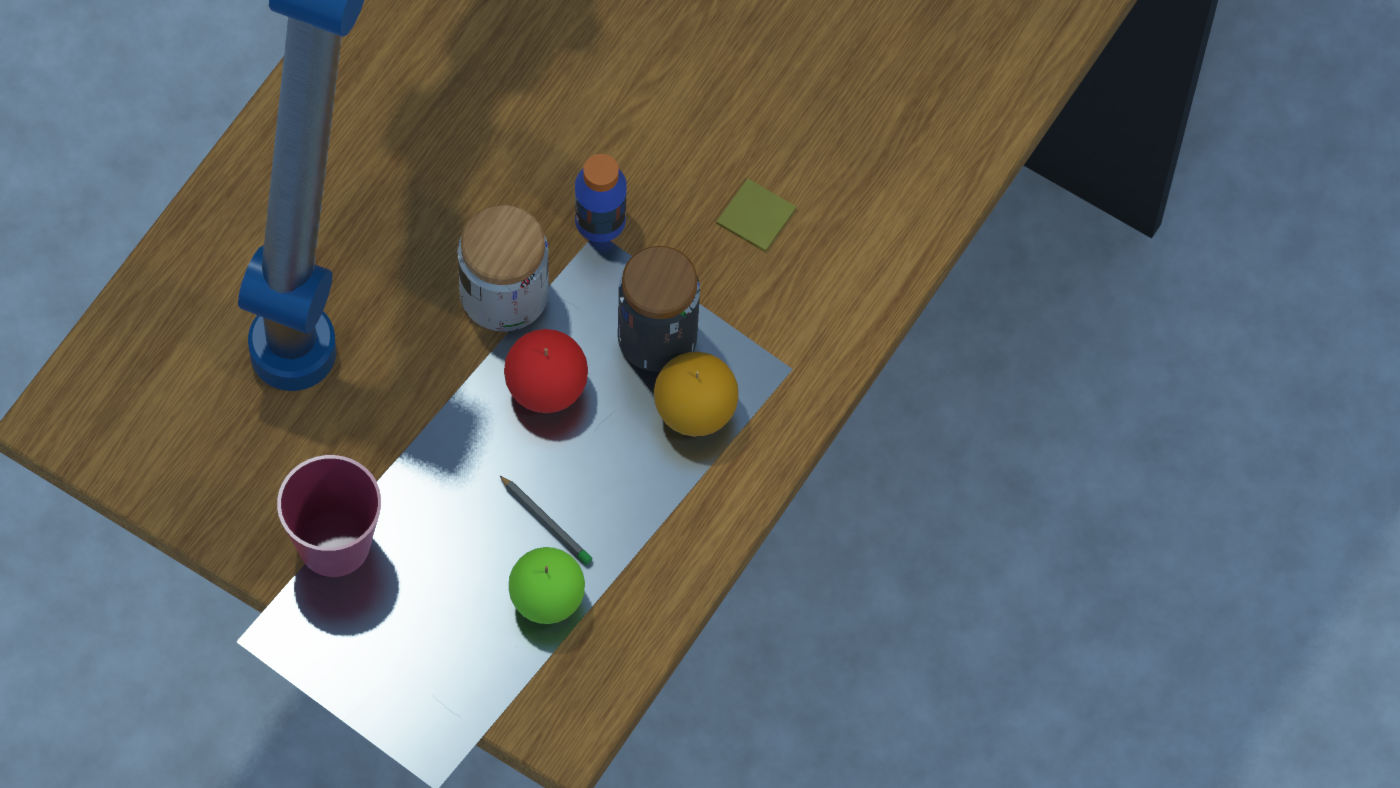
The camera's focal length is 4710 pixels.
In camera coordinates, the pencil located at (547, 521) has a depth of 13.1 ft.
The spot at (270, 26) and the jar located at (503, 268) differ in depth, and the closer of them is the jar located at (503, 268).
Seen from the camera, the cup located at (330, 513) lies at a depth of 13.1 ft.
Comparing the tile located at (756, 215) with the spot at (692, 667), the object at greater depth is the spot at (692, 667).
